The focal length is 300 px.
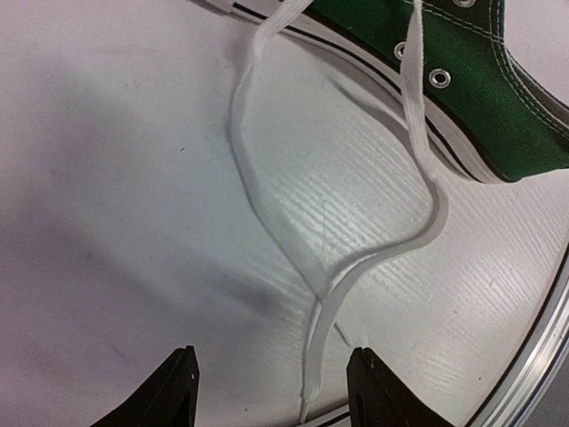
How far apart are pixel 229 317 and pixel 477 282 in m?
0.15

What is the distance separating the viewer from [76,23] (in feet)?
0.34

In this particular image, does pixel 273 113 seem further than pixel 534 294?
No

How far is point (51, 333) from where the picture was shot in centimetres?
11.3

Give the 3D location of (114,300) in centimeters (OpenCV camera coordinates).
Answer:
(-7.3, 4.2, 11.9)

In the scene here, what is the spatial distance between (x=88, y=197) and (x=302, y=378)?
0.14 metres

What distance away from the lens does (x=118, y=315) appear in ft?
0.39

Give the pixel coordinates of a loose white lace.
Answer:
(313,278)

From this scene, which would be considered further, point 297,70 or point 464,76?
point 297,70

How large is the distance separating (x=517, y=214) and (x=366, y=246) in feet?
0.42

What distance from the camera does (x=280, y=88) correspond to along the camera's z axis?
0.416 ft

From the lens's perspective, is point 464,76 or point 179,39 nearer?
point 464,76

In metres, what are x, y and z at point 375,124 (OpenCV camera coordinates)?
(0.047, -0.040, 0.137)

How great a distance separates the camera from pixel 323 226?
13.5cm

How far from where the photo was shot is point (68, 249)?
0.11m

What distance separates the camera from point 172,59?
11.7cm

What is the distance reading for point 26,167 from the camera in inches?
4.18

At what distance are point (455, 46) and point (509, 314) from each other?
19.5 cm
